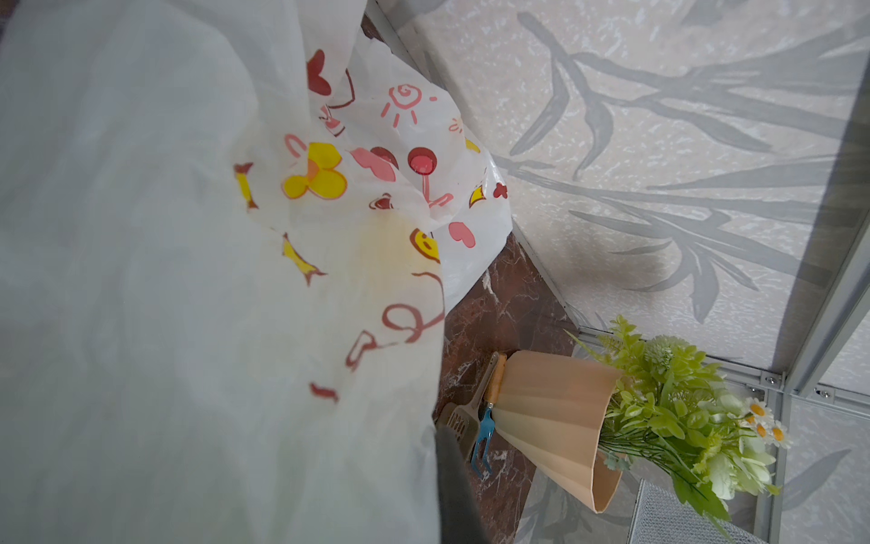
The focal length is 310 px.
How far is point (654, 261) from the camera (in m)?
0.501
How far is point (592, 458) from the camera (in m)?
0.397
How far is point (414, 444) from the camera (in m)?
0.093
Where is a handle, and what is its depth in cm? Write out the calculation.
Location: (494, 390)
Endpoints: (491, 403), (500, 353)
Size in the image = sqrt((500 - 491)**2 + (403 - 353)**2) = 51 px
True size ~ 8.2 cm
Distance from the camera = focal length * true size / size in the image = 310 * 8.2 / 51 = 49.8 cm
